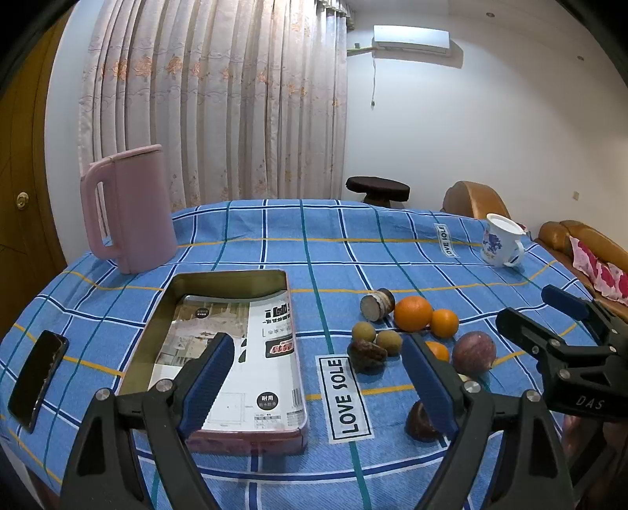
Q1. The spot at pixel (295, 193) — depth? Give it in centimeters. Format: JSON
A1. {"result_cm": 189.4}

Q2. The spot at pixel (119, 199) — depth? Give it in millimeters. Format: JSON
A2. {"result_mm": 282}

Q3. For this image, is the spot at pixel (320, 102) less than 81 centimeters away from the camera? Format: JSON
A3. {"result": false}

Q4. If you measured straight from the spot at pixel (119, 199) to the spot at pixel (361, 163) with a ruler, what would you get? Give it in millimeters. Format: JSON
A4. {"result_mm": 2600}

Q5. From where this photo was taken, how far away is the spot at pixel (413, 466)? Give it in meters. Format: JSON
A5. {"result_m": 0.131}

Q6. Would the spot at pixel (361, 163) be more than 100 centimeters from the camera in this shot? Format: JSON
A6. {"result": true}

